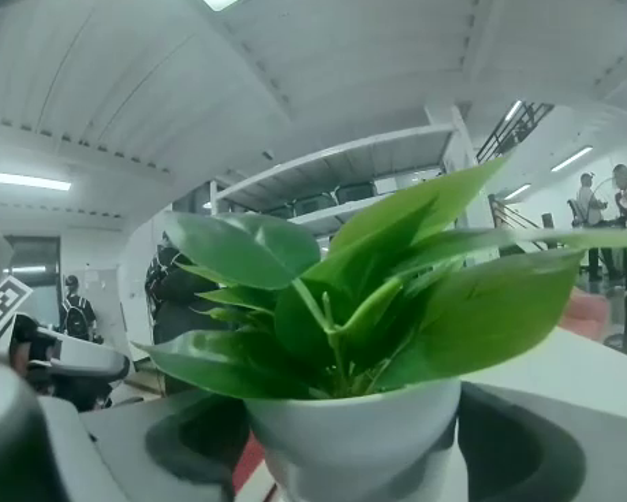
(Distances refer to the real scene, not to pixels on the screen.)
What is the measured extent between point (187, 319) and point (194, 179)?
2.745 meters

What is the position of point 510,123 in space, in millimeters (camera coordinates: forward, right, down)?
(3039, 4121, -3090)

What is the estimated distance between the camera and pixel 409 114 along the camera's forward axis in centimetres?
209.0

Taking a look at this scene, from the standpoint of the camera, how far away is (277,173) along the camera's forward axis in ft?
5.085

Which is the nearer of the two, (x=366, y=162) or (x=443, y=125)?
(x=443, y=125)

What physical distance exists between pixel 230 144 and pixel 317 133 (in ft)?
3.480

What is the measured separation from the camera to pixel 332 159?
1.482m

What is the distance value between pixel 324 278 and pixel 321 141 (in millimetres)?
2891

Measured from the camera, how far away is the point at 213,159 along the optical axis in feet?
8.554

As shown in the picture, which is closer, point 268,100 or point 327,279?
point 327,279

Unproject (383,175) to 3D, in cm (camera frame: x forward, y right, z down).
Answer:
(178.6, 61.2, -70.2)

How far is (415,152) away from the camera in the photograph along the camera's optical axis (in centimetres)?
143.2

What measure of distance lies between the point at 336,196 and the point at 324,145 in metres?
1.579

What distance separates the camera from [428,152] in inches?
56.20

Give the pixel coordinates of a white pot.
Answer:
[355,464]

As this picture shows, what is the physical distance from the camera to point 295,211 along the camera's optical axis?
1.560 meters

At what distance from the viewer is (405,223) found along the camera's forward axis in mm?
65

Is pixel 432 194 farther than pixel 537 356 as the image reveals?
No
